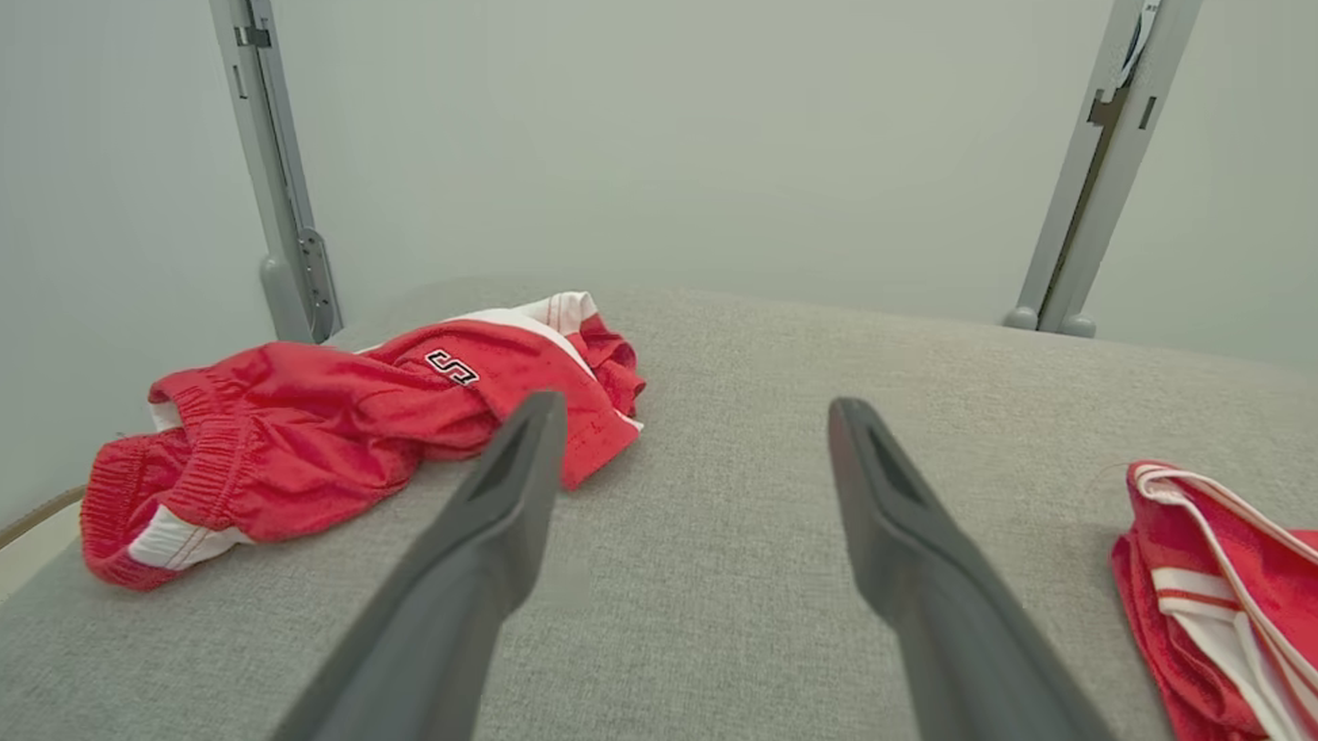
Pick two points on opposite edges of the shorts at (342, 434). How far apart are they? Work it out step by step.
Physical size: about 24.2 cm
Endpoints: (86, 496), (635, 365)
Size in pixels = sqrt((635 - 86)^2 + (496 - 365)^2) = 564 px
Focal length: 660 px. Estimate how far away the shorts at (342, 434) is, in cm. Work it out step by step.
Depth = focal length * physical size / size in pixels = 660 * 24.2 / 564 = 28.3 cm
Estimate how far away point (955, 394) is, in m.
0.38
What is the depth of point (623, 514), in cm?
28.5
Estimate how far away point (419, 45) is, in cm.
79.0
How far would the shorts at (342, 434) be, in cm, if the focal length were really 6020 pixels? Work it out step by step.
Depth = focal length * physical size / size in pixels = 6020 * 24.2 / 564 = 258.3 cm
